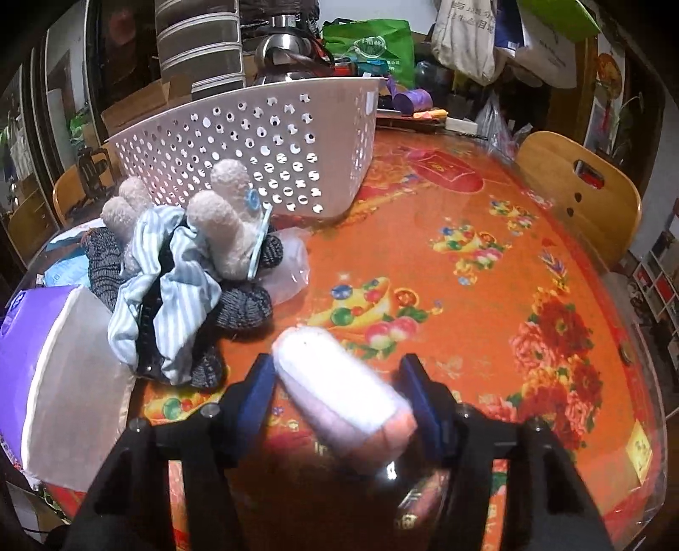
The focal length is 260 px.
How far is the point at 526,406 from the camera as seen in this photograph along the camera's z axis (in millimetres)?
109

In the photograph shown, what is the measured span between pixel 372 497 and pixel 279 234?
0.163m

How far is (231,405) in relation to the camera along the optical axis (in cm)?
8.0

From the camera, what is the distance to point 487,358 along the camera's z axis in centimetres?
13.3

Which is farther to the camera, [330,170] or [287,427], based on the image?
[330,170]

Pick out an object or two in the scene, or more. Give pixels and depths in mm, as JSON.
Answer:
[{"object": "white padded roll", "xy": [339, 386], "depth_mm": 97}, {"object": "perforated basket", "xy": [254, 140], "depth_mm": 164}]

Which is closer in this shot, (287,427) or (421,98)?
(287,427)

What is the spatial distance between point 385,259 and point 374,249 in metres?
0.014

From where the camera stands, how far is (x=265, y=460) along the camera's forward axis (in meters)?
0.102

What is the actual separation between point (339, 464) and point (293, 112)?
20.6cm

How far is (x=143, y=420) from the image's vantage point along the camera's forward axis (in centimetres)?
6.1

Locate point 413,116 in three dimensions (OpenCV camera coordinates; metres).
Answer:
(0.173, -0.391, 0.473)

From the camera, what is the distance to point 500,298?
0.164 meters

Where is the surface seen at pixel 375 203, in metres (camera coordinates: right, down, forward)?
(0.039, -0.087, 0.250)

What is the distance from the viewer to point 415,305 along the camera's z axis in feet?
0.532

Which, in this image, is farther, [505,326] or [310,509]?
[505,326]

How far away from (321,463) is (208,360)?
0.247 feet

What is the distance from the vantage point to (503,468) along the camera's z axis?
0.289 ft
